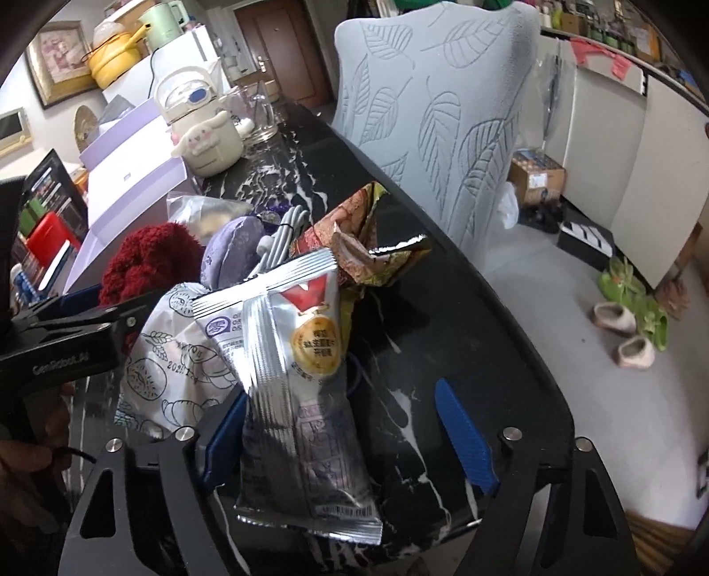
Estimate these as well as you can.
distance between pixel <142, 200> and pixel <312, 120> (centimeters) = 34.5
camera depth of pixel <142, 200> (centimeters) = 35.9
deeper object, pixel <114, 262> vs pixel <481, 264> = pixel <481, 264>
